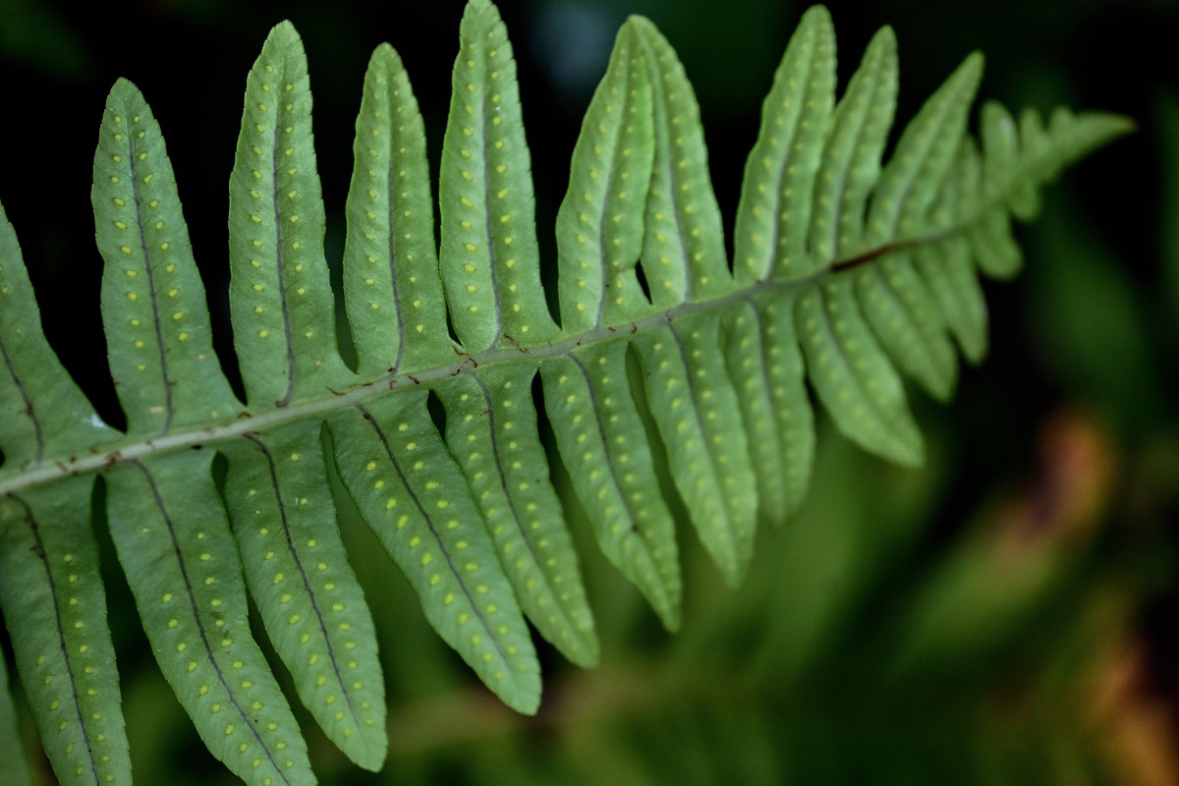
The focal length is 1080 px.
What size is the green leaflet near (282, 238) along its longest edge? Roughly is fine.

about 4 cm

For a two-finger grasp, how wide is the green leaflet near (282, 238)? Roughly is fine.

about 1 cm

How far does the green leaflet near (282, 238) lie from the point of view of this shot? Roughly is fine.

about 13 cm

